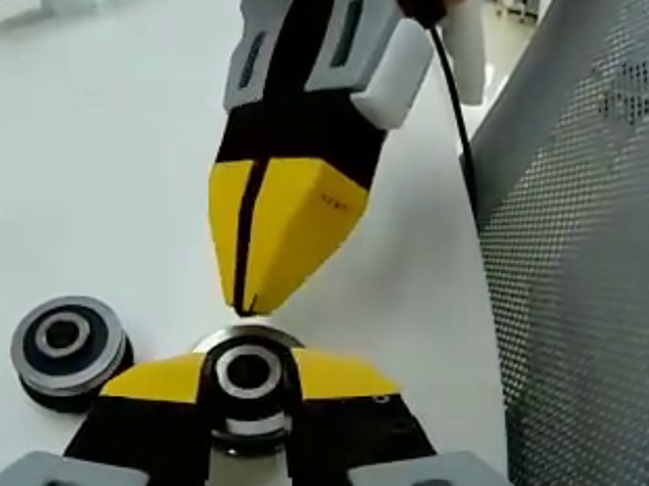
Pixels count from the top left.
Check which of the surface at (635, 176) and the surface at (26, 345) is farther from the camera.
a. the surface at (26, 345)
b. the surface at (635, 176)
b

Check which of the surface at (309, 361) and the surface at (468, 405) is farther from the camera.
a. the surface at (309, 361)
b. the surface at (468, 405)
b

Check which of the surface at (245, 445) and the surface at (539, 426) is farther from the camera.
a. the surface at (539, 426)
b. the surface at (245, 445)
a

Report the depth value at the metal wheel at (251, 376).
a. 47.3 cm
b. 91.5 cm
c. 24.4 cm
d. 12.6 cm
d

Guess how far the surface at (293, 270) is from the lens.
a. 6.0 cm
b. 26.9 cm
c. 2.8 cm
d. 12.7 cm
d

